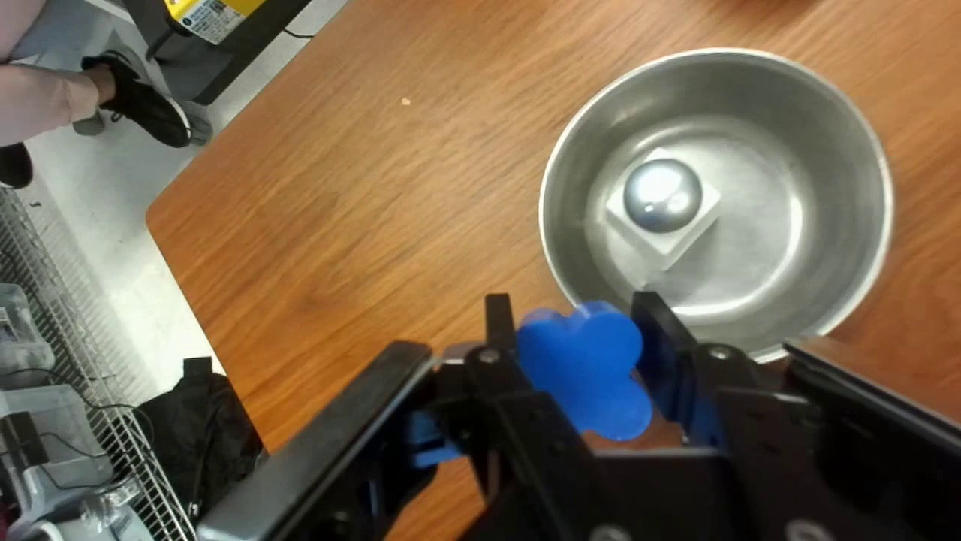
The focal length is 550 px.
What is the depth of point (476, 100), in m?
0.28
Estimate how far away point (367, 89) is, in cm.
30.3
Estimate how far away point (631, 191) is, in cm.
18.3
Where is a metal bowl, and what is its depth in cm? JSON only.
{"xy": [732, 107], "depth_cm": 21.9}
